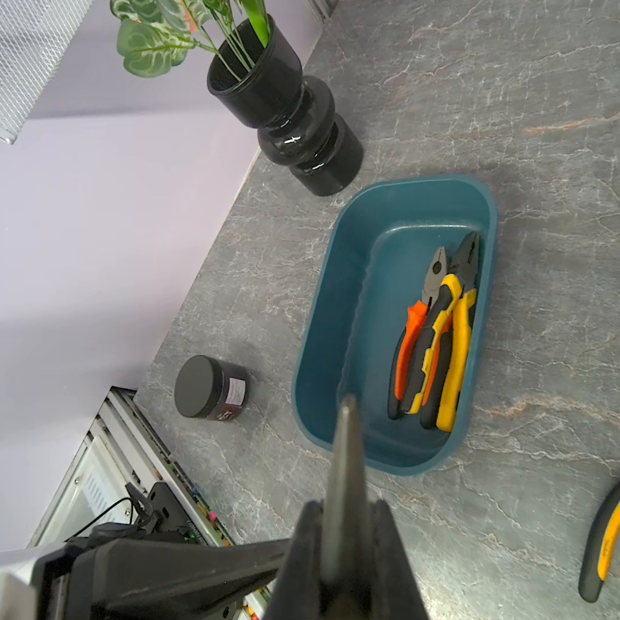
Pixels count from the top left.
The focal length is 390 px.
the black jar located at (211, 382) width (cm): 8
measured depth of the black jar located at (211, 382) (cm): 44
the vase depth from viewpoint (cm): 40
